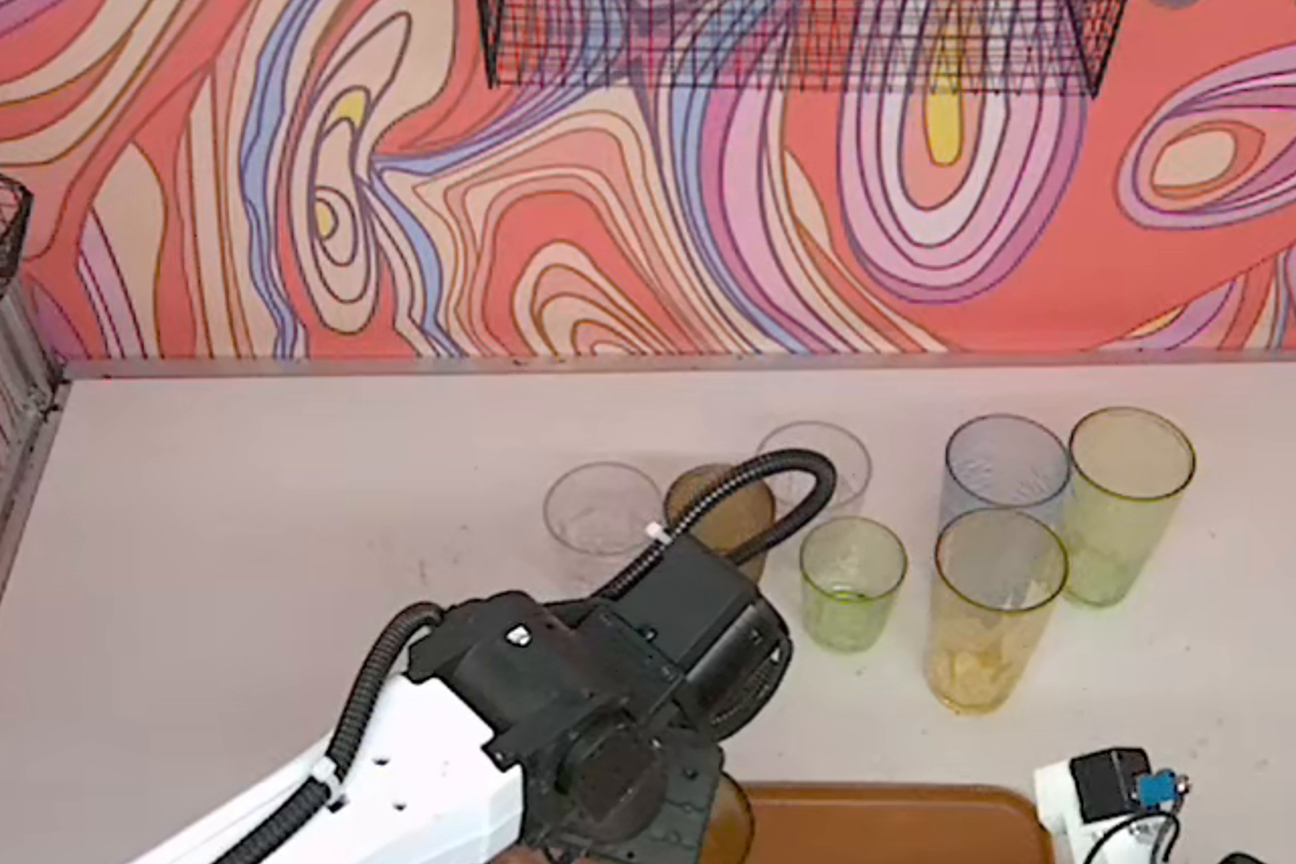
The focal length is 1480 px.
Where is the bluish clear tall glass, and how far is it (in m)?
(999, 458), 1.017 m
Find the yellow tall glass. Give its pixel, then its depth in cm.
(993, 606), 90.9 cm
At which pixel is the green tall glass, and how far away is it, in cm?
(1130, 468), 98.8 cm
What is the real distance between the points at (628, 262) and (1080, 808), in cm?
66.5
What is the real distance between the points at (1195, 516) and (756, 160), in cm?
41.9
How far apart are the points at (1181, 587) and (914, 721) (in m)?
0.23
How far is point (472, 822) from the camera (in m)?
0.52
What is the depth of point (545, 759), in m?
0.52
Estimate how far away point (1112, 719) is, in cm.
103.3
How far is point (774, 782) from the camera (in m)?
0.99
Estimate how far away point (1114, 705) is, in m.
1.03
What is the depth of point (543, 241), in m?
1.19
